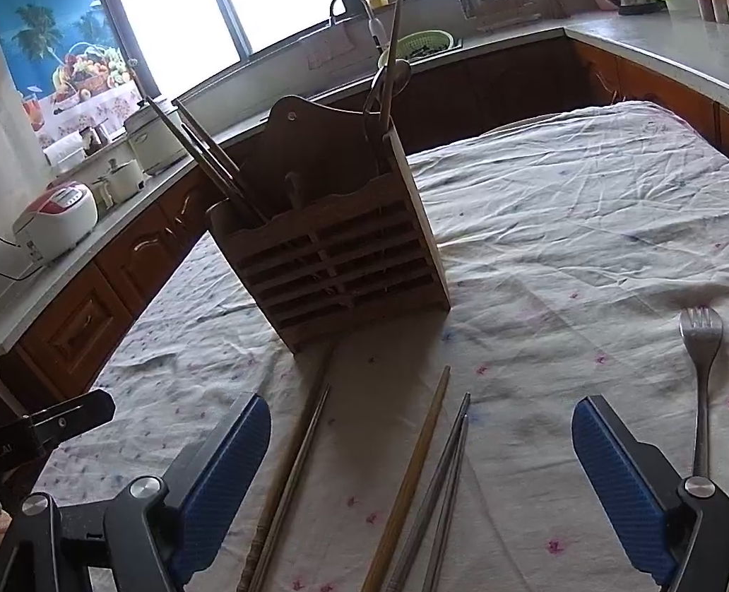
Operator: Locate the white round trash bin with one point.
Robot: No white round trash bin in view
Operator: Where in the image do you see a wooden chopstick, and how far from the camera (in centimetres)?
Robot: x=404, y=493, 22.2 centimeters
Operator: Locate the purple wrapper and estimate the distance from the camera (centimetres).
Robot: Can't see any purple wrapper
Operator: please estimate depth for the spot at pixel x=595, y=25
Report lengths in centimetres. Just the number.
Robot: 97.3
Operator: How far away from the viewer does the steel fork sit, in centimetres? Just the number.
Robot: 18.2
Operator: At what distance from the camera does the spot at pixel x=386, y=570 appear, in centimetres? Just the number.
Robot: 18.8
